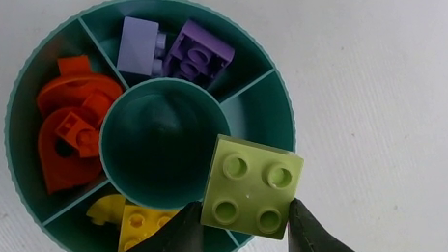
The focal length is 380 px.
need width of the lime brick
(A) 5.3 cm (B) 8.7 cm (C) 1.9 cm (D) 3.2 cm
(D)
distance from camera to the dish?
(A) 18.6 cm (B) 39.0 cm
(A)
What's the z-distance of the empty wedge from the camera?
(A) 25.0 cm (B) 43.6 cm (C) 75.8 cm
(A)
